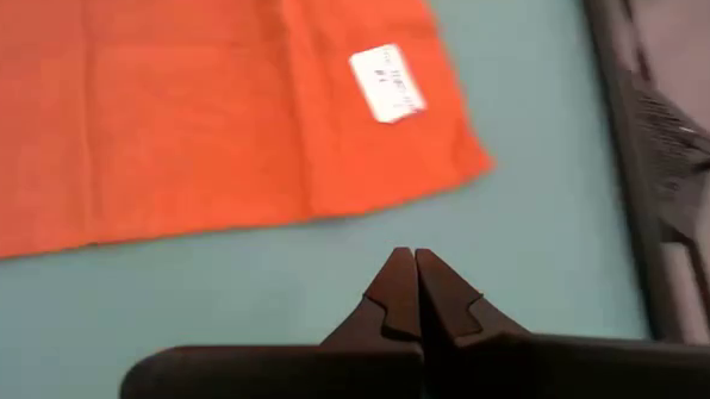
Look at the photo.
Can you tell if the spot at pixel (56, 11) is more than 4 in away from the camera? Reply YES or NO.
YES.
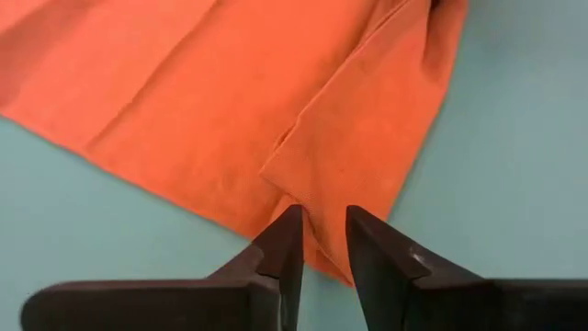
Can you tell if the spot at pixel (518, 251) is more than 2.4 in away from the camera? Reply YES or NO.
YES.
